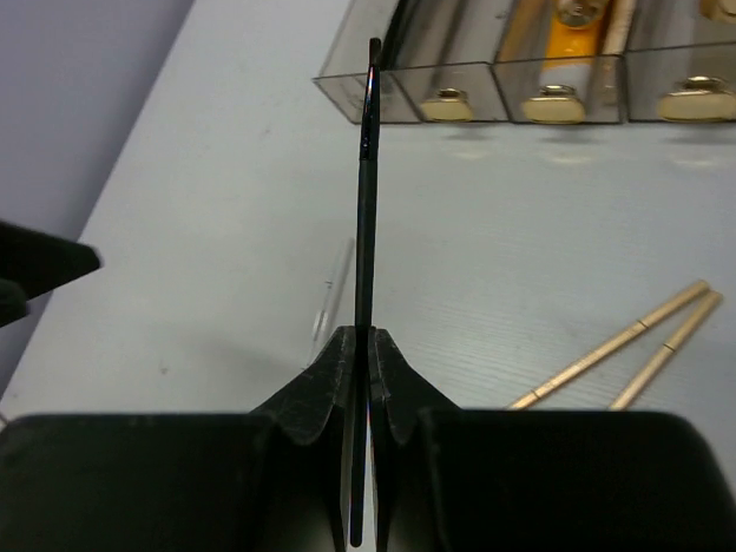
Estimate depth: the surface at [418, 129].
Maybe 0.405 m.

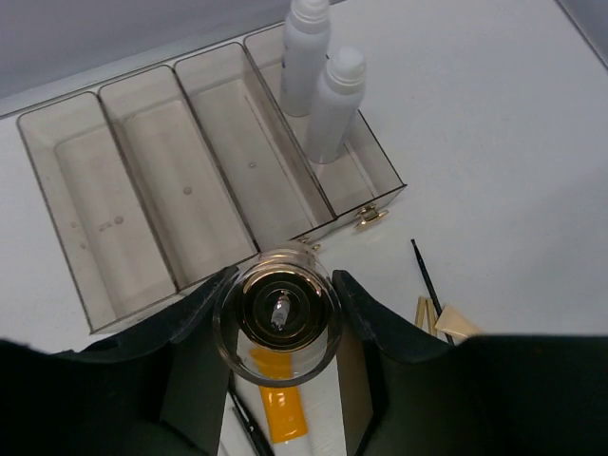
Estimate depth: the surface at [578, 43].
Maybe 0.513 m.

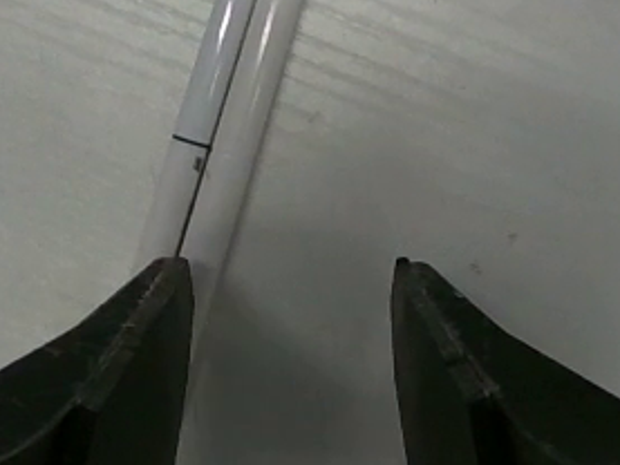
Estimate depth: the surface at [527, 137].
Maybe 0.158 m.

